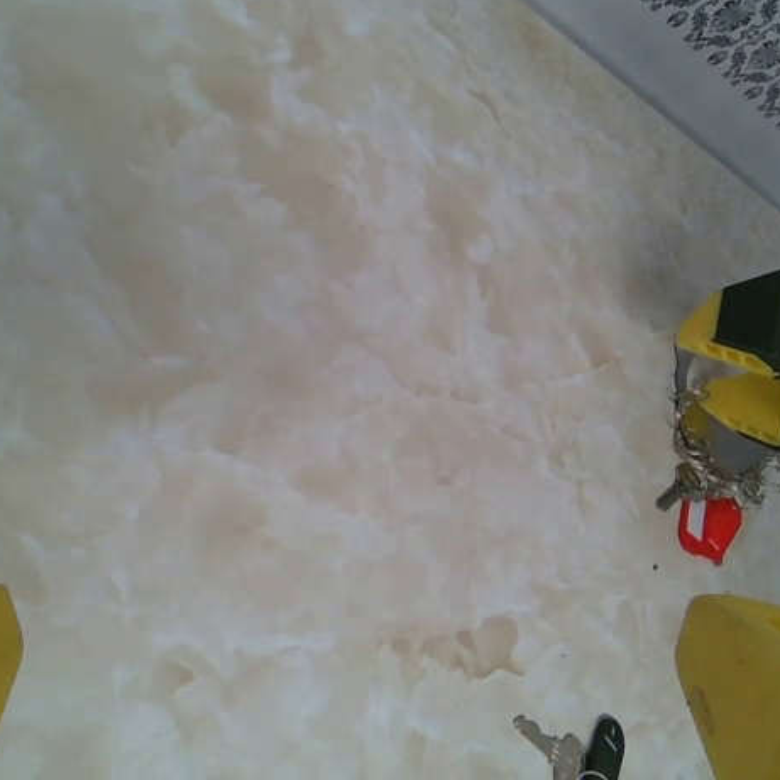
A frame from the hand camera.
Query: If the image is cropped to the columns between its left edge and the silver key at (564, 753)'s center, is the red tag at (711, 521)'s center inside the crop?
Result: No.
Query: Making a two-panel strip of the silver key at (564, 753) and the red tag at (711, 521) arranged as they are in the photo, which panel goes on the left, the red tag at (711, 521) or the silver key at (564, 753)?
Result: The silver key.
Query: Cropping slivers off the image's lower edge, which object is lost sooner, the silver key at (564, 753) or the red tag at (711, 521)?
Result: The silver key.
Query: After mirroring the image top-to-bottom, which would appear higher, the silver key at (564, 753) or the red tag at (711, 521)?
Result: The silver key.
